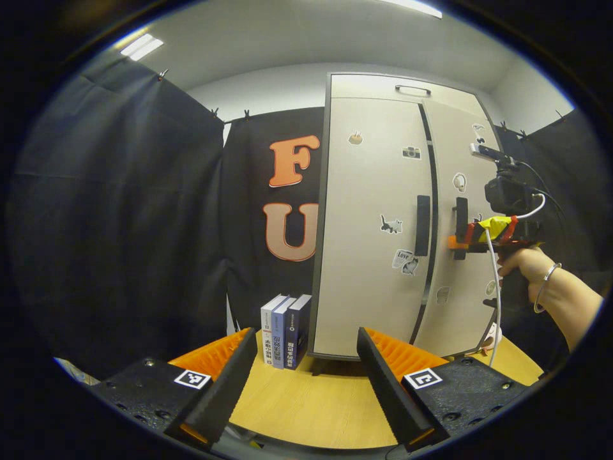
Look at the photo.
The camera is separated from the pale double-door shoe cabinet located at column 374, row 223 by 44.2 centimetres.
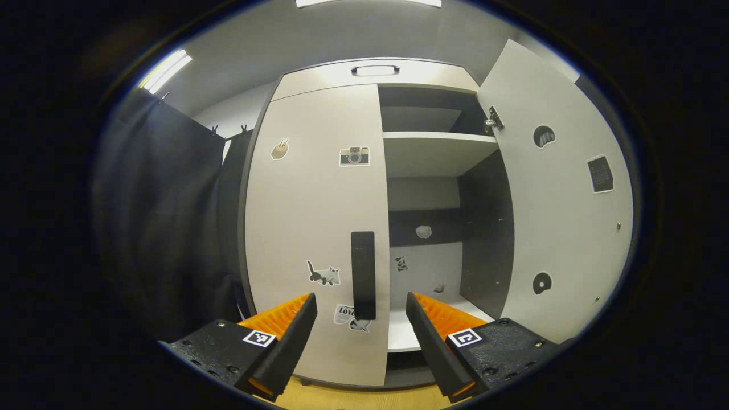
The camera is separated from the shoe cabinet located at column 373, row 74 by 31.3 centimetres.
